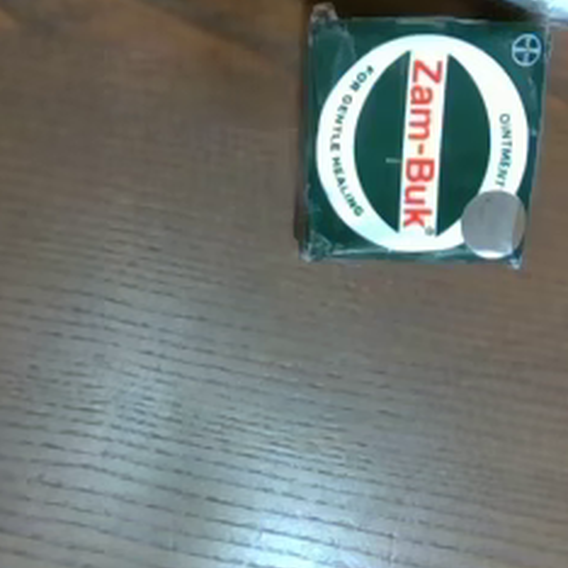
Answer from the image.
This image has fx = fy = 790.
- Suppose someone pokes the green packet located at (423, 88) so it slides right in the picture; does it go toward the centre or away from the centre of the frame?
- away from the centre
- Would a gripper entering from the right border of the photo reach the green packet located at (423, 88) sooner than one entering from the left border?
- yes
